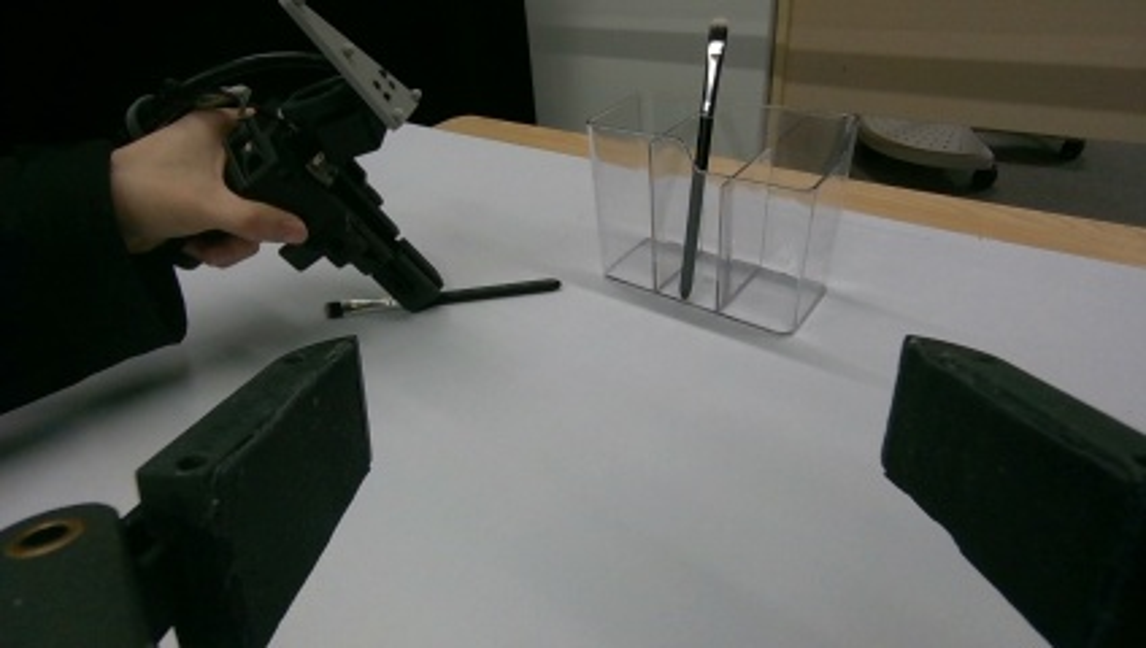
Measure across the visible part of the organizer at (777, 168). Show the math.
Actual span ~ 11.5 cm
Edges: (701, 306), (724, 102)
Span in pixels = sqrt((724 - 701)**2 + (306 - 102)**2) = 205 px
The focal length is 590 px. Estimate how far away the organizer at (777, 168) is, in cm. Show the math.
Depth = focal length * actual span / span in pixels = 590 * 11.5 / 205 = 33.1 cm
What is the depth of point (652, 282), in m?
0.354
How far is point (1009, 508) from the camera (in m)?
0.073
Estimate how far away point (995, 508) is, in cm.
7.5
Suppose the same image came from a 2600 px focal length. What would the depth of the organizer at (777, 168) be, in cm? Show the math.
Depth = focal length * actual span / span in pixels = 2600 * 11.5 / 205 = 145.9 cm
